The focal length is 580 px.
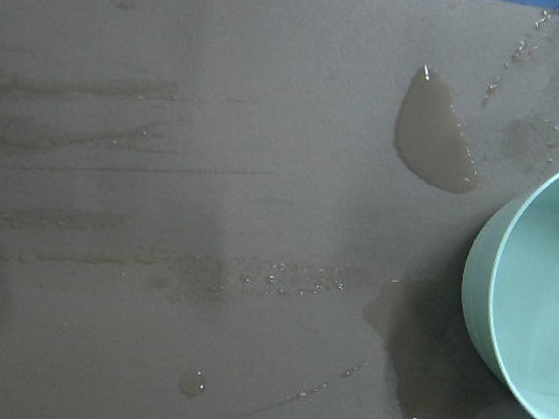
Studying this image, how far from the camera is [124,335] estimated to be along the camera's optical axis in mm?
247

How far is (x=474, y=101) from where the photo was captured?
0.917ft

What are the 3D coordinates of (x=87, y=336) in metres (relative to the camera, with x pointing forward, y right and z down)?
(0.244, -0.083, 0.055)

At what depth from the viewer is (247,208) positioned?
0.258 meters

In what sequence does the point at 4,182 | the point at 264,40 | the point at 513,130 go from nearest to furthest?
1. the point at 4,182
2. the point at 264,40
3. the point at 513,130

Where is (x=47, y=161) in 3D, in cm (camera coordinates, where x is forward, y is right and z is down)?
(24.3, -10.0, -2.1)

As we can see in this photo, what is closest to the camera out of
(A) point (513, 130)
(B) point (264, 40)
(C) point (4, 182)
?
(C) point (4, 182)

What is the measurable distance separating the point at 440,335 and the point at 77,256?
0.558 feet

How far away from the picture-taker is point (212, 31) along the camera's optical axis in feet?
0.847

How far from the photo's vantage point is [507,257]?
0.275m

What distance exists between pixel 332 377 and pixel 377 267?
5.5 cm

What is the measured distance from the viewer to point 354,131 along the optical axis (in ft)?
0.881

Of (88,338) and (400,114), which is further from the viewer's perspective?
(400,114)

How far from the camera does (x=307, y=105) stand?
0.869ft

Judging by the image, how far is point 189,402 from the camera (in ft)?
0.823

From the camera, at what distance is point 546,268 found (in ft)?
0.914

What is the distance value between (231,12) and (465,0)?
0.111m

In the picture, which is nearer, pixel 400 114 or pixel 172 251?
pixel 172 251

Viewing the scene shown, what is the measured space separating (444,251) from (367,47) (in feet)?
0.333

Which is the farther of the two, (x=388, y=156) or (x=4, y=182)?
(x=388, y=156)

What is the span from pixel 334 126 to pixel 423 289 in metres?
0.087

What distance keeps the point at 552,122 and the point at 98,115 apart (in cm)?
21.3

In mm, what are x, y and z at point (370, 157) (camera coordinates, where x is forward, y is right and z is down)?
(270, 42, -24)
